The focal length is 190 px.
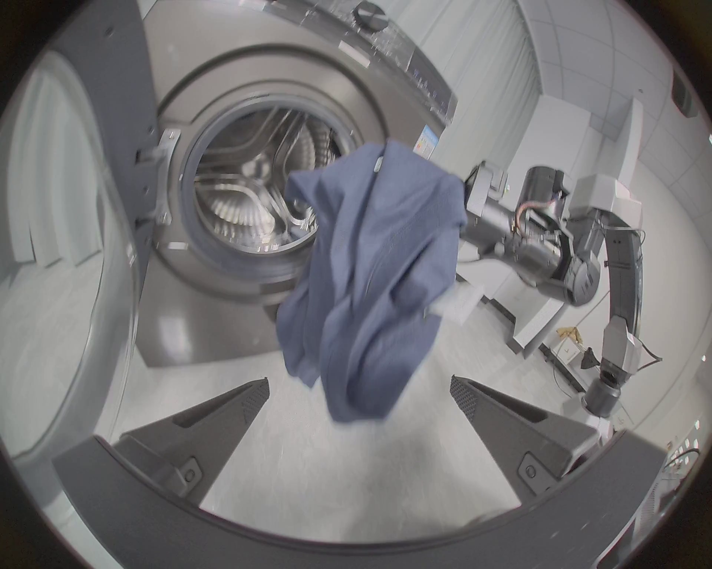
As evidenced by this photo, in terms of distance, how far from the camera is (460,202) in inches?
5.05

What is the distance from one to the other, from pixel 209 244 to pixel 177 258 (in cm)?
6.2

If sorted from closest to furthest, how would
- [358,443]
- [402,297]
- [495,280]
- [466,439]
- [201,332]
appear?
[402,297]
[201,332]
[358,443]
[466,439]
[495,280]

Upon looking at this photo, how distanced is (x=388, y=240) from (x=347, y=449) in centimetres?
54.2

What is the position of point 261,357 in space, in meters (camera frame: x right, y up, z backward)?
(-0.283, -0.223, -0.525)

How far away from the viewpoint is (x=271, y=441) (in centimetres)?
35.6

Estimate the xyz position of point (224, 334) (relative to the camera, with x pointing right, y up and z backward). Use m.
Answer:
(-0.306, -0.119, -0.389)

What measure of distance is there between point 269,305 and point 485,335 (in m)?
1.660

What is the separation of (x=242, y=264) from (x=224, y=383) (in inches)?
13.30

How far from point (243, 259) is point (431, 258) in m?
0.354

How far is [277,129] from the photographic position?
16.27 inches

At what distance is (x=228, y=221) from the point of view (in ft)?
1.603

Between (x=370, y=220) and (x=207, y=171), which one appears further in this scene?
(x=207, y=171)

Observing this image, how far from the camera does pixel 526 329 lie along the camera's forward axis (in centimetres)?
131.0

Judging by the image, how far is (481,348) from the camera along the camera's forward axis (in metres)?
1.192

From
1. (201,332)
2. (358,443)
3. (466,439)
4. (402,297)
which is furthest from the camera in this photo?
(466,439)

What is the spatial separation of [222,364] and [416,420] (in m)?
0.640

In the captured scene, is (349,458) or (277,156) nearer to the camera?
(349,458)

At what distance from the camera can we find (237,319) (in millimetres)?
387

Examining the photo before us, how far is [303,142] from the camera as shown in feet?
1.567

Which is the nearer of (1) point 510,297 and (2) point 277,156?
(2) point 277,156

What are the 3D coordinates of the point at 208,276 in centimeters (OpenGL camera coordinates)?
(-26.7, 1.3, -29.9)

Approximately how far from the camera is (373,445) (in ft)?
1.451
